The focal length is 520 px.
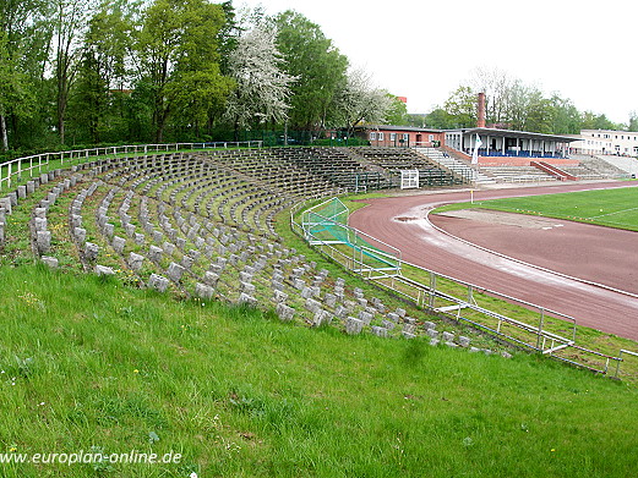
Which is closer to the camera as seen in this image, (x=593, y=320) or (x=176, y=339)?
(x=176, y=339)

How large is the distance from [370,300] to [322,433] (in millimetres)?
11097

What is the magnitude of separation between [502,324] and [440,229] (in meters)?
18.5

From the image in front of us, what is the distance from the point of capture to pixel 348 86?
231 ft

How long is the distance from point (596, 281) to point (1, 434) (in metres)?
23.0

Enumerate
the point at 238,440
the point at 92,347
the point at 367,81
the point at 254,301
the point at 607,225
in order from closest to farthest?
the point at 238,440, the point at 92,347, the point at 254,301, the point at 607,225, the point at 367,81

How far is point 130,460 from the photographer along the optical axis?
473 cm

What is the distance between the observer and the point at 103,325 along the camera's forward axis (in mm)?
7694

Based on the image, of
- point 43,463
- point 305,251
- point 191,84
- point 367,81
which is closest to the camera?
point 43,463

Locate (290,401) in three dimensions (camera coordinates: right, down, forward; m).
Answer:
(-0.36, 2.07, 6.65)

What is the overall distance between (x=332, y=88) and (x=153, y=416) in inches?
2430

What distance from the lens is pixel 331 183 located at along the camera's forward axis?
50.8m

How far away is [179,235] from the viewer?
17531 mm

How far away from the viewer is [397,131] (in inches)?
3092

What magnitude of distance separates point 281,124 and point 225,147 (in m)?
16.1

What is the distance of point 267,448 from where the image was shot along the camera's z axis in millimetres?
5390

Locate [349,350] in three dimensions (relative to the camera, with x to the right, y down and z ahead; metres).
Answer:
(0.58, 2.10, 9.84)

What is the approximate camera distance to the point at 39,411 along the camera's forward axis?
5287 millimetres

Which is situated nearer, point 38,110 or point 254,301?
point 254,301

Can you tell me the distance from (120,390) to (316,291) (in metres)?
9.70

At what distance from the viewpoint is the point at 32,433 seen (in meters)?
4.87

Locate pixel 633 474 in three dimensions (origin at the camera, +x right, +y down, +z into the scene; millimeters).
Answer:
(3658, 2746, 6031)

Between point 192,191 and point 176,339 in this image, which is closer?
point 176,339
